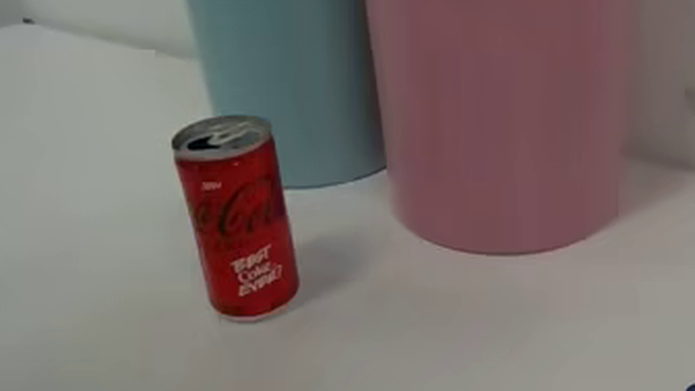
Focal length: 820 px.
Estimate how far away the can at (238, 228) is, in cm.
44.7
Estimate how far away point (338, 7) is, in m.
0.521
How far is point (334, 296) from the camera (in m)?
0.462
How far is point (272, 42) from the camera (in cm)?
52.8
